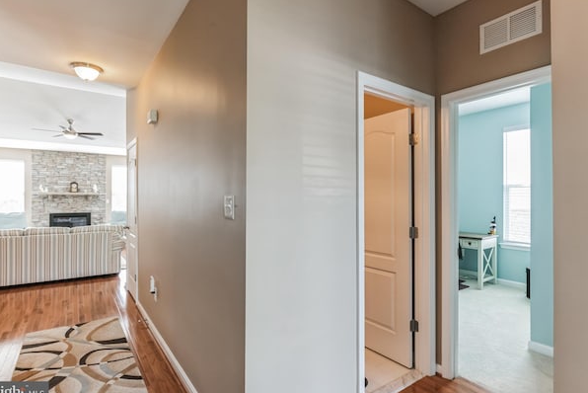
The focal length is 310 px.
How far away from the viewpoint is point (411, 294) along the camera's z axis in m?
2.53

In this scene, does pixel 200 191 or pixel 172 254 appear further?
pixel 172 254

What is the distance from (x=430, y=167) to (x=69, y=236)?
5.52 meters

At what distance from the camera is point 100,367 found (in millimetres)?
2552

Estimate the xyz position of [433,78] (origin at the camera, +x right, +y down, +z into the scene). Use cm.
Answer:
(114, -96, 248)

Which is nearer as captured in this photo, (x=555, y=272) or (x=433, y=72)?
(x=555, y=272)

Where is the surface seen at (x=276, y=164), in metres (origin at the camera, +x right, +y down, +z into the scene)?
(-0.09, -0.17, 1.58)

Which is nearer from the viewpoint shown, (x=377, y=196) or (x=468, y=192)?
(x=377, y=196)

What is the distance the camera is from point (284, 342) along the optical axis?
1.61m

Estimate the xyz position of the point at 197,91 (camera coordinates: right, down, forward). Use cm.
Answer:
(-67, -73, 212)

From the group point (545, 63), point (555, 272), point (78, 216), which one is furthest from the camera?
point (78, 216)

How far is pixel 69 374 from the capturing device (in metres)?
2.46

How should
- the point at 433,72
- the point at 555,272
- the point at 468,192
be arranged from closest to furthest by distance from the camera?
the point at 555,272
the point at 433,72
the point at 468,192

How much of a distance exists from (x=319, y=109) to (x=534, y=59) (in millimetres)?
1458

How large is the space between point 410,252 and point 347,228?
0.93 m

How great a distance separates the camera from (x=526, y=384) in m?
2.31

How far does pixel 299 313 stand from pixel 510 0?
2.45m

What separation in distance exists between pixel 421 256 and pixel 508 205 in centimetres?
371

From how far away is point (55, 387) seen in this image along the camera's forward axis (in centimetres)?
229

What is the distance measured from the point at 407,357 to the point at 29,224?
407 inches

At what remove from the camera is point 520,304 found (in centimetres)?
412

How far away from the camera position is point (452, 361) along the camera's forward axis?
238 cm

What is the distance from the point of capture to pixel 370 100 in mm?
2889
